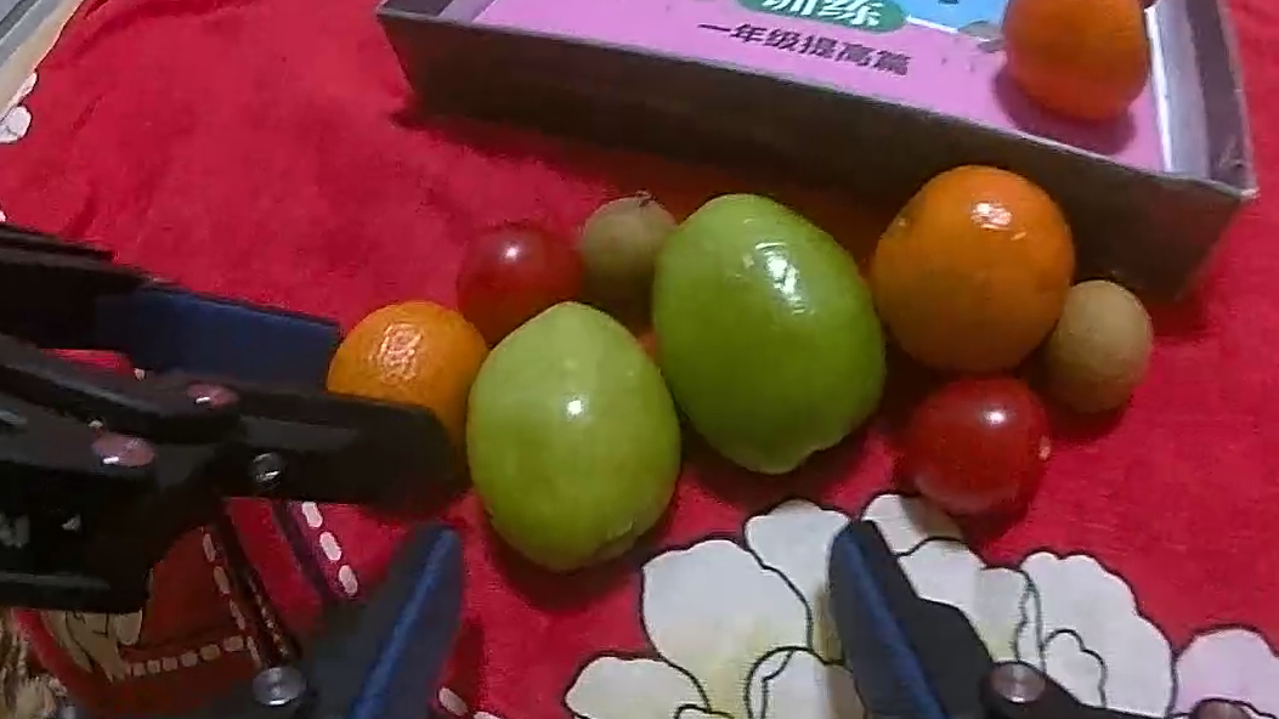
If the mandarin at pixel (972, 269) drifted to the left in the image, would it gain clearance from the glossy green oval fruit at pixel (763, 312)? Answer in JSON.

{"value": "no"}

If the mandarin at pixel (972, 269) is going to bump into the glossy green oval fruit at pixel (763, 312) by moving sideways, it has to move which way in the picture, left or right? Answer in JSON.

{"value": "left"}

